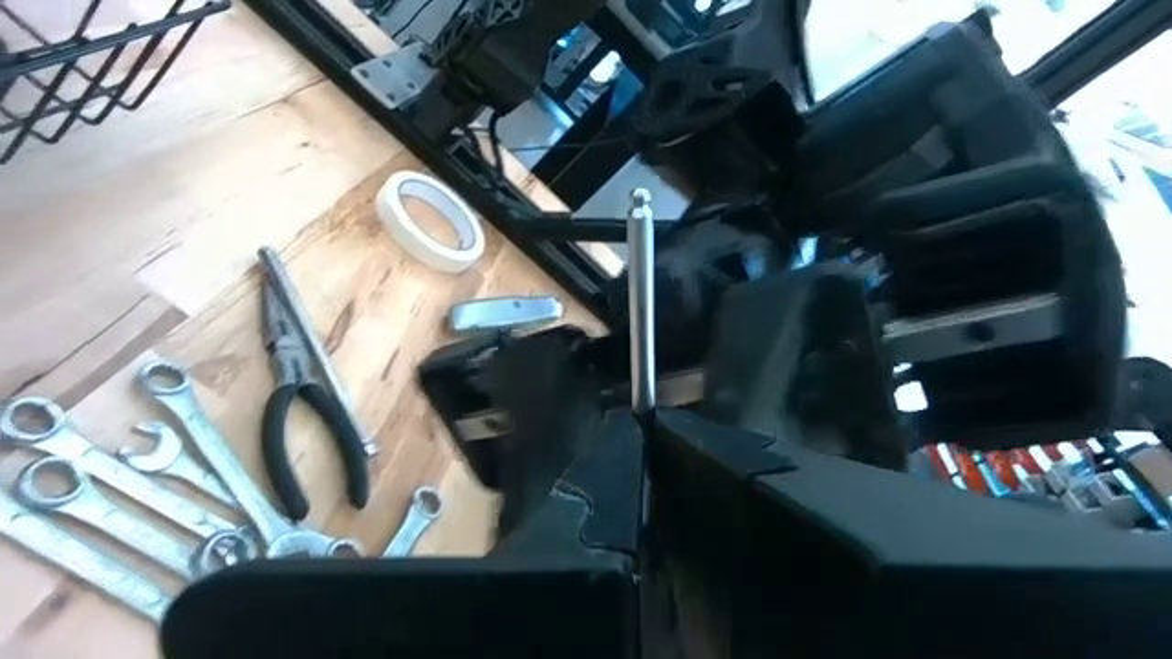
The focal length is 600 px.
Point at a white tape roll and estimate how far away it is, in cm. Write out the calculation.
Position in the image: (409, 183)
Edge pixels: (389, 180), (472, 263)
Size in the image = √((472 − 389)² + (263 − 180)²) = 117 px
Real size ≈ 9.9 cm
Distance = focal length × real size / size in the image = 600 × 9.9 / 117 = 50.8 cm
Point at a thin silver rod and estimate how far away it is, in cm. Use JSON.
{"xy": [270, 259], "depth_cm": 37.7}
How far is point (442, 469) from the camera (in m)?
0.389
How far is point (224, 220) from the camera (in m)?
0.374
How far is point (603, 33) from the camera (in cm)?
100.3
